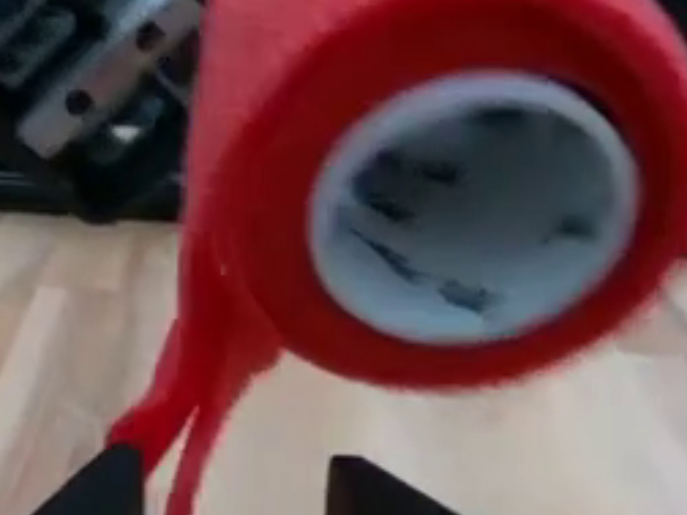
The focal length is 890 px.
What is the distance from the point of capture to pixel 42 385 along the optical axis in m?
0.381

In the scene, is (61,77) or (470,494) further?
(470,494)

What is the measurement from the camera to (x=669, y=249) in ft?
0.303

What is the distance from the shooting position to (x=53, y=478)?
0.329 metres

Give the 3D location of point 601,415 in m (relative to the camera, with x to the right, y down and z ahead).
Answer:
(0.114, 0.073, 0.428)

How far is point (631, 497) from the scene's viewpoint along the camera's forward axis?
0.376m

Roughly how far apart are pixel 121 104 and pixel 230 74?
0.350ft

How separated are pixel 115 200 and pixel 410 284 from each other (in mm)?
121

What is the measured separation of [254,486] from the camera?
344 millimetres

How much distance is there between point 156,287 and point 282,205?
405mm

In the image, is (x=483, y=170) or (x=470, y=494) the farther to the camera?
(x=470, y=494)

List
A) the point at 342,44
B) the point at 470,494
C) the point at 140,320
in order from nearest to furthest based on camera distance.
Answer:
the point at 342,44 < the point at 470,494 < the point at 140,320

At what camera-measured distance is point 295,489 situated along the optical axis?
0.347 meters

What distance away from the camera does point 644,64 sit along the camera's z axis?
8.2 centimetres

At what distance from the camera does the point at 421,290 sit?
93 millimetres

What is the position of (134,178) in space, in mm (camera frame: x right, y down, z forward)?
(-47, -18, 196)

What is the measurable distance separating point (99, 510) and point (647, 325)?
468 mm

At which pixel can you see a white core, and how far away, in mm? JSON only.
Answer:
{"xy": [478, 194], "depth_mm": 90}
